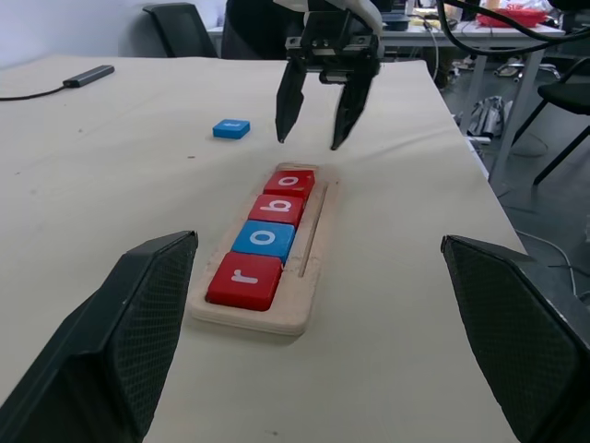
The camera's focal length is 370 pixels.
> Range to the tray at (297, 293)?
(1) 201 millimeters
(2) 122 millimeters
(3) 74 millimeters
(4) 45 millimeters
1
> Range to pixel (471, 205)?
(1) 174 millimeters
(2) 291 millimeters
2
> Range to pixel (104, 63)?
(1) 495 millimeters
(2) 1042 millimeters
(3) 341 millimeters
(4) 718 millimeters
4
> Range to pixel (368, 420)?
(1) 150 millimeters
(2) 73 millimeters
1
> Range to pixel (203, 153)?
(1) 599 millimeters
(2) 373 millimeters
2
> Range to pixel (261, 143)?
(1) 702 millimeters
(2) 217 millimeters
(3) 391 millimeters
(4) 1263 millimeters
3
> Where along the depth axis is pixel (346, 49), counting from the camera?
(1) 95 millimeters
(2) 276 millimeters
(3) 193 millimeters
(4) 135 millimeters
2
